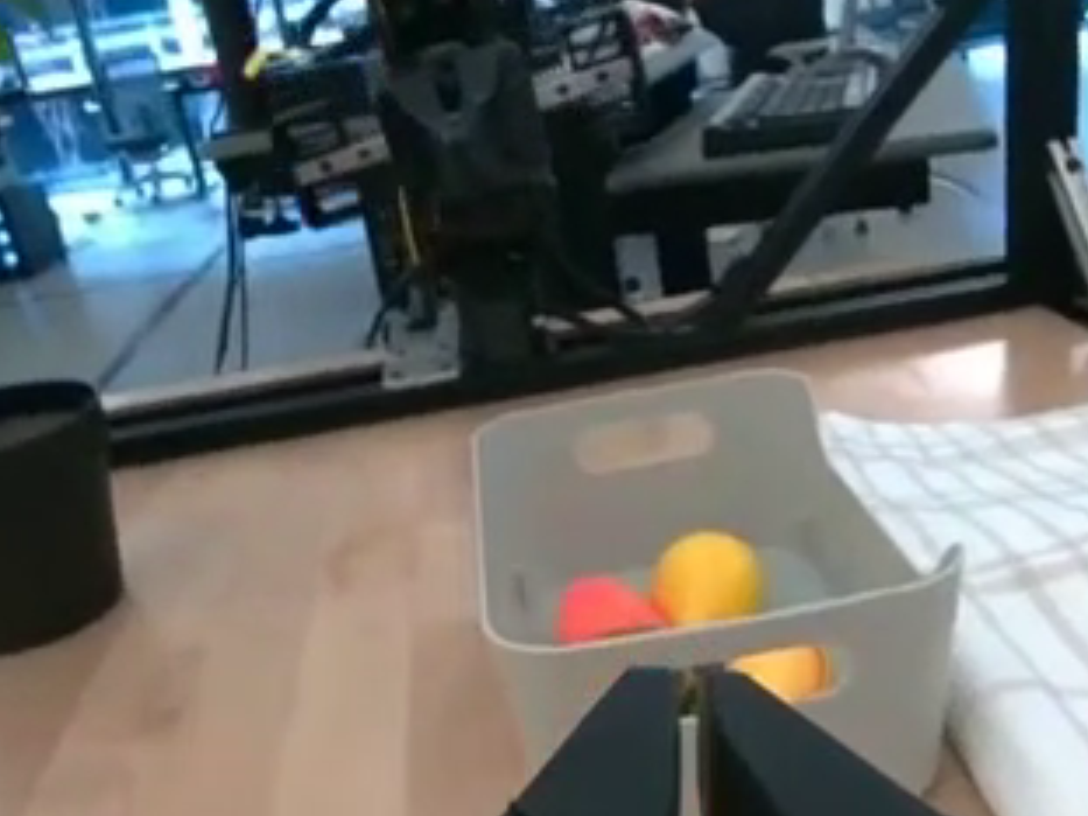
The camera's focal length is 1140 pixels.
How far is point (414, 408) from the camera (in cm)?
75.1
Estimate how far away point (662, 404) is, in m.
0.48
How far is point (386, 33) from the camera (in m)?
0.54
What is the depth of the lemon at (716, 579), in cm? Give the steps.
True size ~ 3.9 cm
Edges: (655, 579), (764, 579)
Apparent size = 764 - 655 = 109 px
Distance = focal length * true size / apparent size = 1140 * 3.9 / 109 = 40.8 cm
